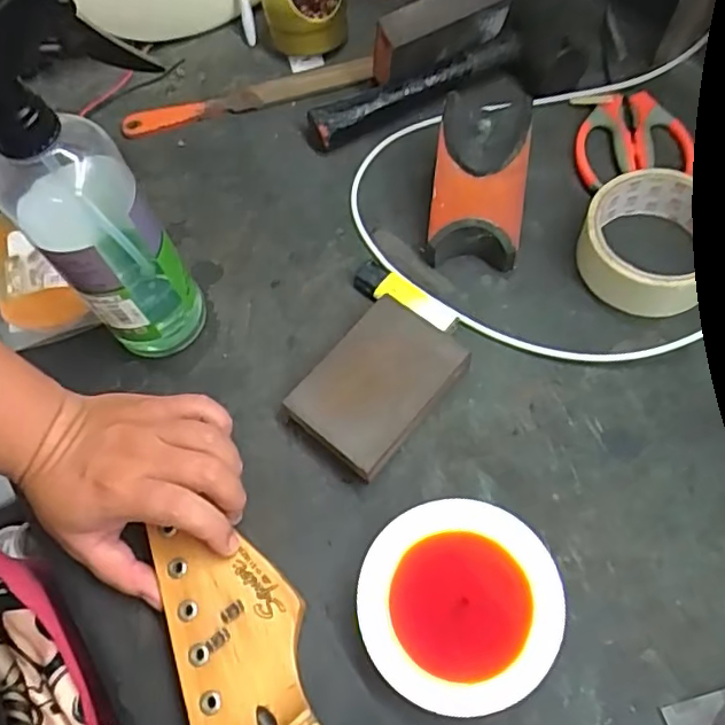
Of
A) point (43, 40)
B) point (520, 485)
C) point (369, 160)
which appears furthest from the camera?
point (369, 160)

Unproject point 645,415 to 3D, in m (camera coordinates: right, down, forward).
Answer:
(0.173, 0.033, 0.394)

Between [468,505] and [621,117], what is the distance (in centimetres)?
32.4

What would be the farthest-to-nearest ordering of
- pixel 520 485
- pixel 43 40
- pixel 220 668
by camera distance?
pixel 520 485, pixel 220 668, pixel 43 40

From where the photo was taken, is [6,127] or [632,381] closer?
[6,127]

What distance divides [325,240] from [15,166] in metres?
0.210

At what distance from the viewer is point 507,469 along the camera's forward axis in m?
0.388

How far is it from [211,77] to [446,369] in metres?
0.352

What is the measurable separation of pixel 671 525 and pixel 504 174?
236mm

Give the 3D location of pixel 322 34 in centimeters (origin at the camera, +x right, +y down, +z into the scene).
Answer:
(-3.2, -26.7, 52.4)

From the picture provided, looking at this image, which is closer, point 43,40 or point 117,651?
point 43,40

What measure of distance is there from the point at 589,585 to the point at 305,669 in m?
0.164

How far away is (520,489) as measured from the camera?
0.383 metres

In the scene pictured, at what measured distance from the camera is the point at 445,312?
0.427 m

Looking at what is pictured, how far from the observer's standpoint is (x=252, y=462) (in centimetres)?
40.8

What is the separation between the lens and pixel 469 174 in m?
0.422

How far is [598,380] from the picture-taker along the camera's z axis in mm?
406

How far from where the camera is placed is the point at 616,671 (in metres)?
0.338

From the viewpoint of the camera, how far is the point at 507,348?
42.4 cm

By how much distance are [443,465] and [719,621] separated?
0.167 m

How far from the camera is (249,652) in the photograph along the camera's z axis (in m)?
0.340

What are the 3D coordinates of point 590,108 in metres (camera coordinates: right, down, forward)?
(0.173, -0.193, 0.490)

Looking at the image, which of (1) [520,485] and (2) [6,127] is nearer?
(2) [6,127]
